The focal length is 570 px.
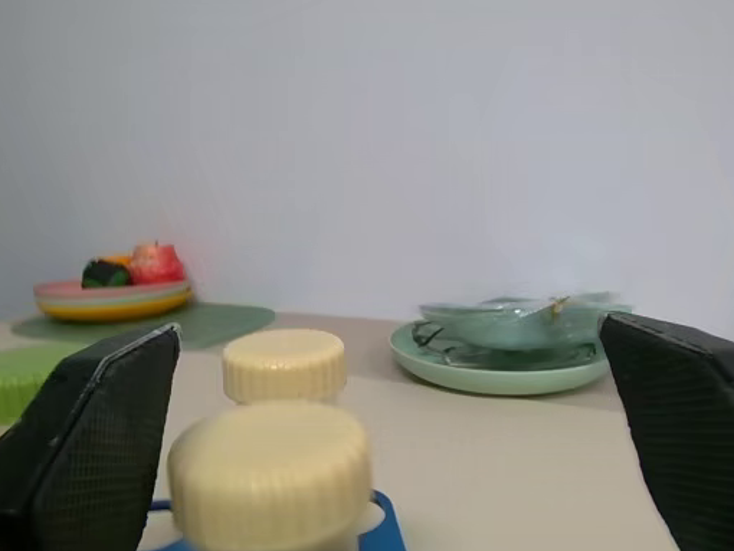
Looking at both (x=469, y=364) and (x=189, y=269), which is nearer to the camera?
(x=469, y=364)

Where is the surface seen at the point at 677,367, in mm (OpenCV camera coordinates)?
(42, 13, 78)

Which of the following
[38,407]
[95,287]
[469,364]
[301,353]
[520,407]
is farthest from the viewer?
[95,287]

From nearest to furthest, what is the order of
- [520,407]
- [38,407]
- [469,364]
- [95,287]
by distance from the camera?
1. [38,407]
2. [520,407]
3. [469,364]
4. [95,287]

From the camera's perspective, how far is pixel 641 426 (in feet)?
0.29

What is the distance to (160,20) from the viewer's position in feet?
2.56

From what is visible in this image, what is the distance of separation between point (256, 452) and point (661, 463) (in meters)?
0.06

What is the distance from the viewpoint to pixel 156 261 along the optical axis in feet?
2.53

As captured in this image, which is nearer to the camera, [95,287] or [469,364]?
[469,364]

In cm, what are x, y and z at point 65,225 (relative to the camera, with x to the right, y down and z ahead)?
(-47.6, -8.0, 88.0)

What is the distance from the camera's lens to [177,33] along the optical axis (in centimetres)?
77.5

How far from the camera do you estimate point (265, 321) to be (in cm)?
71.9

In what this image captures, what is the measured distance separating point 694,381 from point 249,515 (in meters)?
0.06

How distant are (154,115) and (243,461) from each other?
0.81 meters

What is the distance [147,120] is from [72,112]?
13.8cm

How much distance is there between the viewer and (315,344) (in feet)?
0.47

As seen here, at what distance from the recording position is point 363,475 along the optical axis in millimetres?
91

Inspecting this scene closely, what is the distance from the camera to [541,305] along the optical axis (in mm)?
453

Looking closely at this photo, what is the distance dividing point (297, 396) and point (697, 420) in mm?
83

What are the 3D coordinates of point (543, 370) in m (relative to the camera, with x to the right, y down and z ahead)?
(0.138, 0.075, 0.451)

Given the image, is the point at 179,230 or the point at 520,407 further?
the point at 179,230

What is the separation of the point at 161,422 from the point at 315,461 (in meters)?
0.02

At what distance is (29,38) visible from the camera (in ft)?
2.79
